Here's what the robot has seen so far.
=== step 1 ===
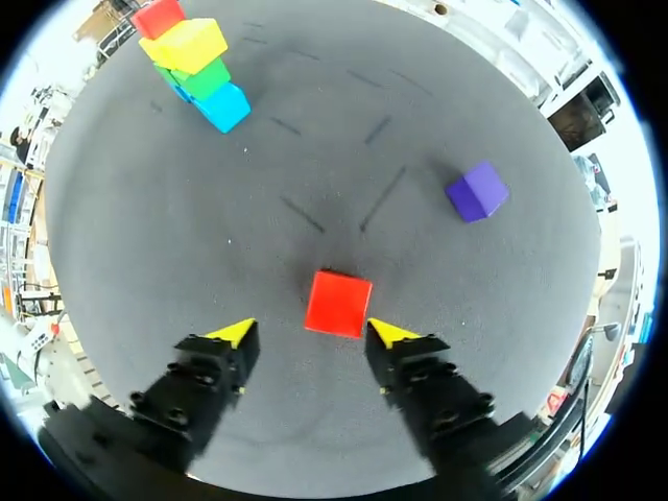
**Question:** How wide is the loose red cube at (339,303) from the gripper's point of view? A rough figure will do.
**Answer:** Approximately 1 inch

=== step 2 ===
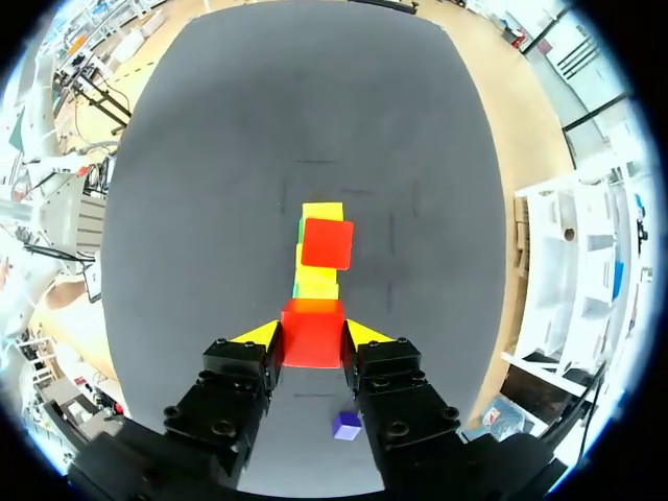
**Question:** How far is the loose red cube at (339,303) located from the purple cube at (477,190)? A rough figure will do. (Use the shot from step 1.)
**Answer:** Approximately 4 inches

